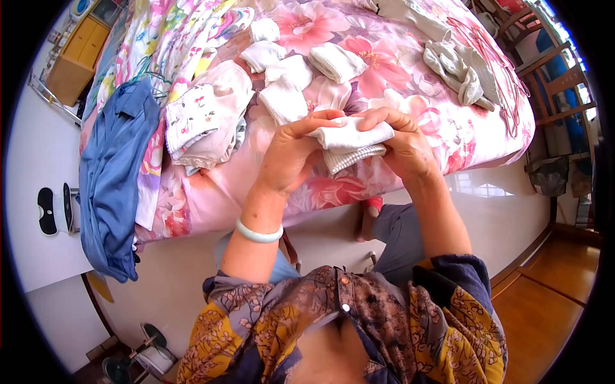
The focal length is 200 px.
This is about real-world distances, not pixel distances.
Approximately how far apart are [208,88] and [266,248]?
302 millimetres

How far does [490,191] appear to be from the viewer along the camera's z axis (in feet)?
5.677

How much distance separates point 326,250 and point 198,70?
31.85 inches

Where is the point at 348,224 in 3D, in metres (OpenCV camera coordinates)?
(0.184, 0.158, 0.817)

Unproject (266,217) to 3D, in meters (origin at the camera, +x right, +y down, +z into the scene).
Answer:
(-0.058, 0.044, 0.281)

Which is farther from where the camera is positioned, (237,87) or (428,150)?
(237,87)

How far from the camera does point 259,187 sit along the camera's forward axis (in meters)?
0.267

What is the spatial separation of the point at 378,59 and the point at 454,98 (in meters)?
0.178

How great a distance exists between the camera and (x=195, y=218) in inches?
13.54

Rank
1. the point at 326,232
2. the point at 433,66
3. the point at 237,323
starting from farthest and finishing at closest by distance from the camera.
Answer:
the point at 326,232 → the point at 433,66 → the point at 237,323

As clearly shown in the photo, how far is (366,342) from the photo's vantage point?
15.8 centimetres

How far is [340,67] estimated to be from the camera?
301 mm

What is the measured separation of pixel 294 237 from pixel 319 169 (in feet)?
1.953

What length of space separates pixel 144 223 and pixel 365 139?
0.483 metres

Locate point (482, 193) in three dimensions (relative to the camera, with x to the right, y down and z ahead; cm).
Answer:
(230.2, 7.5, 177.3)

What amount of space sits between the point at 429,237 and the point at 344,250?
57.6cm

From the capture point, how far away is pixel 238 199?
0.328 meters

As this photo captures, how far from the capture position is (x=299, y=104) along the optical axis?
308mm

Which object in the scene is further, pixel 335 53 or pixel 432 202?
pixel 335 53

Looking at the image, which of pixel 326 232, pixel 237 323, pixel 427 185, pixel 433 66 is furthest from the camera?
pixel 326 232

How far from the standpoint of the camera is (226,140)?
30.7 cm

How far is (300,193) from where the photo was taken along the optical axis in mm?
330

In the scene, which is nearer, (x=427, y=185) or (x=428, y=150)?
(x=428, y=150)
